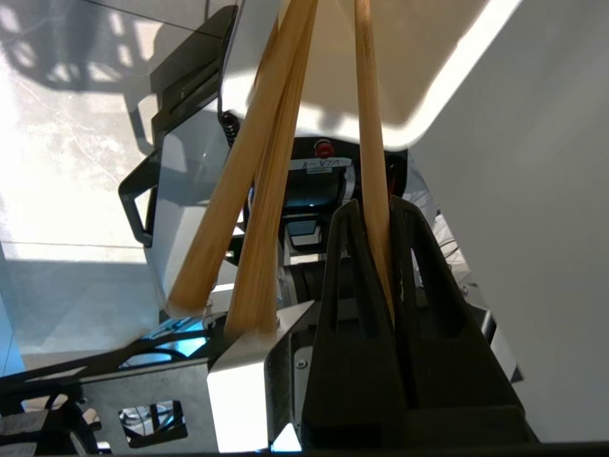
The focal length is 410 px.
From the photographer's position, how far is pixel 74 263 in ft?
3.569

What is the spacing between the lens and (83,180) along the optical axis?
897 mm

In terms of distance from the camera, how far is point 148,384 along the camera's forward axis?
0.377 meters

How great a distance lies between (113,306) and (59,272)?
19.3cm

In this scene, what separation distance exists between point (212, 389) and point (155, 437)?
0.283ft

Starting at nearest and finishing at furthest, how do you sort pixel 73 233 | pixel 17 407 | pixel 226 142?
pixel 17 407 < pixel 226 142 < pixel 73 233

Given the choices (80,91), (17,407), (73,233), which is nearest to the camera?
(17,407)

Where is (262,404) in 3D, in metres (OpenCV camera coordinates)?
(-0.039, 0.166, 0.394)

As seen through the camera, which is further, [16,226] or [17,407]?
[16,226]

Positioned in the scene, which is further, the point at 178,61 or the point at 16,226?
the point at 16,226

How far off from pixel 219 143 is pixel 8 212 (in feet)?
2.087

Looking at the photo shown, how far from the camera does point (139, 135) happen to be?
2.714ft

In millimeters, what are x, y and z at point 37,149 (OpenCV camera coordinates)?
(-499, -149, 828)

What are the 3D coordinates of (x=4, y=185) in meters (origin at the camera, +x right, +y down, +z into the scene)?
(-0.594, -0.086, 0.881)

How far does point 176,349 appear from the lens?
0.390 m

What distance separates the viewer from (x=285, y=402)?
0.414 metres

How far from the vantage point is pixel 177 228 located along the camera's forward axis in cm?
68.7

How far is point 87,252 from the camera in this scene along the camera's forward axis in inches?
41.87

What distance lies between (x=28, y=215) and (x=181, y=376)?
76.9 cm

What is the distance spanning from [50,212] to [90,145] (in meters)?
0.222

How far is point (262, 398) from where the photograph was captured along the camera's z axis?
0.390 m

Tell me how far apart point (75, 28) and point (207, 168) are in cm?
32.3

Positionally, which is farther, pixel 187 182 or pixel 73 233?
pixel 73 233
